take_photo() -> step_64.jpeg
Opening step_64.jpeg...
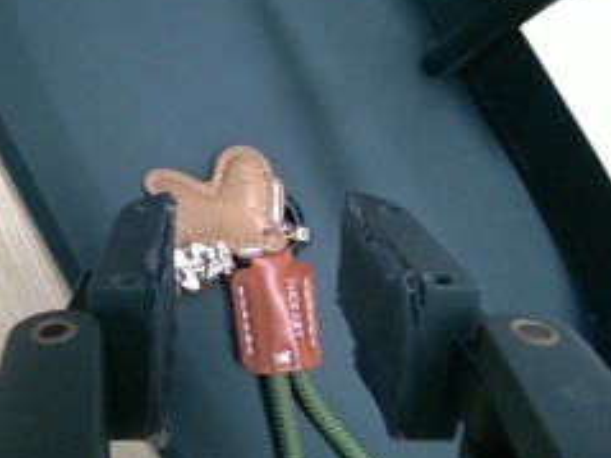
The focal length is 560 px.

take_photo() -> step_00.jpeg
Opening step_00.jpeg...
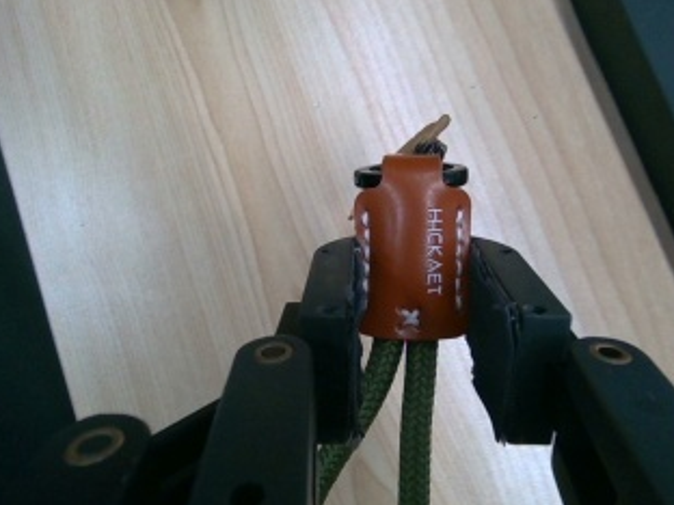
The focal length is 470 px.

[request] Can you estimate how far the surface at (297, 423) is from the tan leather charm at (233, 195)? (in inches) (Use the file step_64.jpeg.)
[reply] 3.0 inches
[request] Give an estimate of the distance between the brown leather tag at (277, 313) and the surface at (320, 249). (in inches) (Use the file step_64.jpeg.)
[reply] 1.2 inches
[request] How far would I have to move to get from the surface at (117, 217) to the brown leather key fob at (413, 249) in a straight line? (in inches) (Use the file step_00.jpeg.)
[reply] 6.4 inches
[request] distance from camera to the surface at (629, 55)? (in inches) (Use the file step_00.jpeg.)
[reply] 7.4 inches
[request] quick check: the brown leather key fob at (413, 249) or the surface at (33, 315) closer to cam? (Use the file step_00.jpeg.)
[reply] the brown leather key fob at (413, 249)
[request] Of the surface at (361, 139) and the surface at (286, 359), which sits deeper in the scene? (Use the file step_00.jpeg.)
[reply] the surface at (361, 139)
